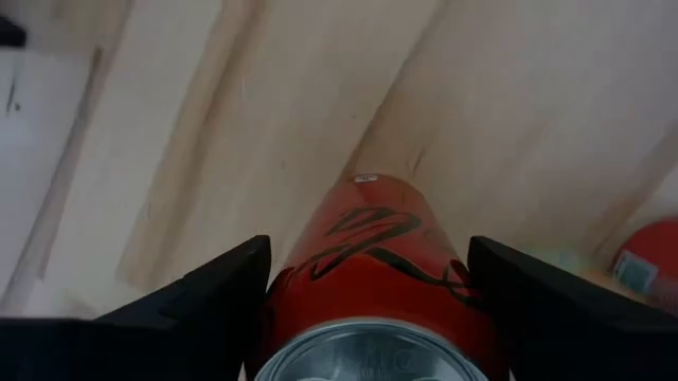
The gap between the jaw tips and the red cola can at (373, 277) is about 3 cm.
